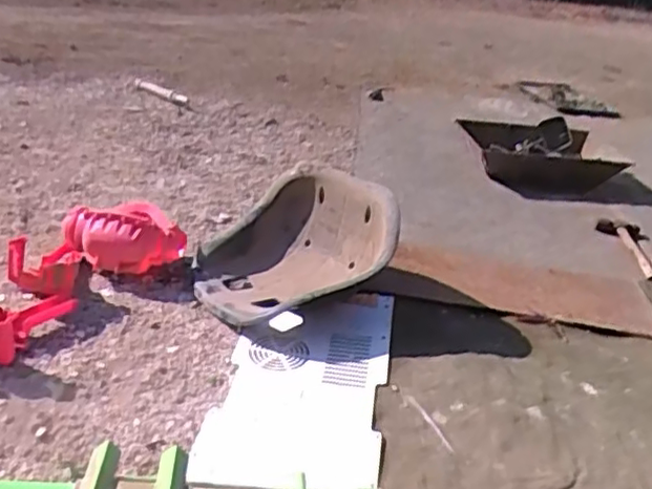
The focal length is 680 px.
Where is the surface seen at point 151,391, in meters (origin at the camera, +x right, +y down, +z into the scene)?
(-0.308, 0.261, 1.187)

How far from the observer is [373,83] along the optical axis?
7.981 feet

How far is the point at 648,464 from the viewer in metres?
1.12

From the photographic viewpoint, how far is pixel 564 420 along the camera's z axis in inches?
46.90

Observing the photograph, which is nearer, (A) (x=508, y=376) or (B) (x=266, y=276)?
(A) (x=508, y=376)

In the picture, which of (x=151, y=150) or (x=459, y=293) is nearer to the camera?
(x=459, y=293)

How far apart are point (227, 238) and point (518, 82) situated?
155.6 cm

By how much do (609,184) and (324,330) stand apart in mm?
1098

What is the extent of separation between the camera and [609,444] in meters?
1.15

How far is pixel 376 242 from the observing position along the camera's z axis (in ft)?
4.46

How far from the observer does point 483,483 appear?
41.52 inches

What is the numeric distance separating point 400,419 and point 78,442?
1.724ft

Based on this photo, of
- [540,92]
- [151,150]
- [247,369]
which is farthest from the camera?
[540,92]

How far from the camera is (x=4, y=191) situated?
1.90m

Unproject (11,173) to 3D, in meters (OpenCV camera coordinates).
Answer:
(-0.984, -0.222, 2.078)

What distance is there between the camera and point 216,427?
1129 millimetres

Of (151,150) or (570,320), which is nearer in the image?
(570,320)

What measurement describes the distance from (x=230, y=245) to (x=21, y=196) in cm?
74.4

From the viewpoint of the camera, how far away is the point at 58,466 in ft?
3.19

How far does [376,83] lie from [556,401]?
1546 millimetres

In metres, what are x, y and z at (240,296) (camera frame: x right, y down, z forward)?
(-0.180, 0.110, 1.426)

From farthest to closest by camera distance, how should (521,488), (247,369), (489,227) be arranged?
(489,227) → (247,369) → (521,488)

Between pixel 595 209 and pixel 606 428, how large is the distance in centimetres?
81.9
